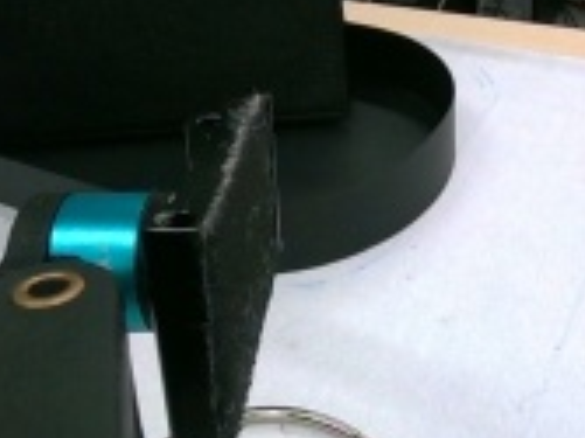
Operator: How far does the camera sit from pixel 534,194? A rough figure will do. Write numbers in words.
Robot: thirty centimetres
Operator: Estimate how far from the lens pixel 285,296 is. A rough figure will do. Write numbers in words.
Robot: twenty-seven centimetres
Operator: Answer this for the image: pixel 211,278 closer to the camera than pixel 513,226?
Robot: yes
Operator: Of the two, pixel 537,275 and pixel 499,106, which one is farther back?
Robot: pixel 499,106
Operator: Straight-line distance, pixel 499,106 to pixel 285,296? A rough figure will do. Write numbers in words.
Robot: fifteen centimetres
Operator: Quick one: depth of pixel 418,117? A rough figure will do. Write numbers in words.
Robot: thirty-five centimetres
